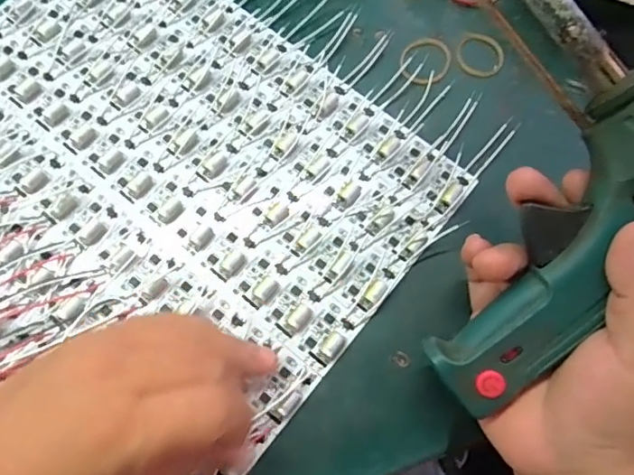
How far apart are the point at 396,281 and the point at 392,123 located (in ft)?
0.31

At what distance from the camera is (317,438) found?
0.25 meters

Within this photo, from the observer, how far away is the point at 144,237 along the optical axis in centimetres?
27.3

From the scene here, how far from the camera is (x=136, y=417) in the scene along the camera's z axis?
0.18 m

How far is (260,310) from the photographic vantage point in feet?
0.87

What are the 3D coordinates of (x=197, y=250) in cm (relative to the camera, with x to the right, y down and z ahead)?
(-6.3, 0.7, 27.2)

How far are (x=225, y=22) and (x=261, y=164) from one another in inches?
3.81

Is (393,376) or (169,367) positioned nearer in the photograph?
(169,367)

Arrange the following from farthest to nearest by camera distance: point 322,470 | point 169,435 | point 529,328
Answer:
point 322,470, point 529,328, point 169,435

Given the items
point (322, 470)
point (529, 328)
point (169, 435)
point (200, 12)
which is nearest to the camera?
point (169, 435)

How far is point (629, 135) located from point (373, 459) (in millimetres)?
179

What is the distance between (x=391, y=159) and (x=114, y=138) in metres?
0.16

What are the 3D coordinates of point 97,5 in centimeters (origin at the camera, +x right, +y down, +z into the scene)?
(-13.3, -14.1, 31.3)

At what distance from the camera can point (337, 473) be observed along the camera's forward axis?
9.61 inches

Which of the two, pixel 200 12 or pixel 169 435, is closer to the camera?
pixel 169 435

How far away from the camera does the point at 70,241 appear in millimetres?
270

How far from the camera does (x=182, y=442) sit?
0.18m

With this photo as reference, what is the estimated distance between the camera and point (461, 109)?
301mm

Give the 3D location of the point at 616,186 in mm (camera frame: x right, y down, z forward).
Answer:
(119, -20, 204)

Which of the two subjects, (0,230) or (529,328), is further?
(0,230)

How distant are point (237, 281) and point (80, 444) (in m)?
0.11

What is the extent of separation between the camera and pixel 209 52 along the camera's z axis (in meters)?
0.31

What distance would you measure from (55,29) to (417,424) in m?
0.30
